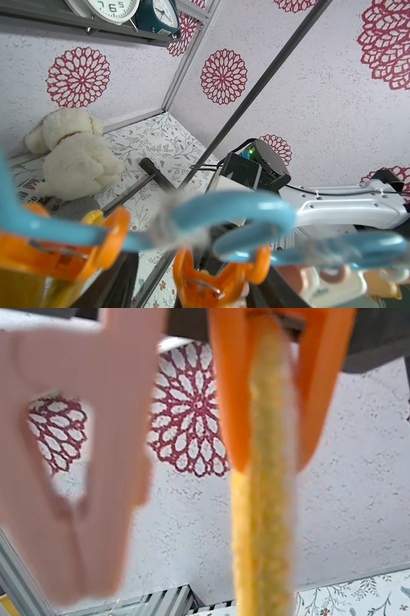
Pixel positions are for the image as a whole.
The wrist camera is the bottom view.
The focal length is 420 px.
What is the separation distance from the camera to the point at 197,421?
0.632m

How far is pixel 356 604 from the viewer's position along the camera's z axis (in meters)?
0.514

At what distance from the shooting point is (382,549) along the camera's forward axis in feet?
2.033

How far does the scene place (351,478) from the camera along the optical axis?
0.597 metres

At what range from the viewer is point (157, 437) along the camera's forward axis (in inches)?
25.96

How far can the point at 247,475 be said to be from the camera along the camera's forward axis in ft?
0.211
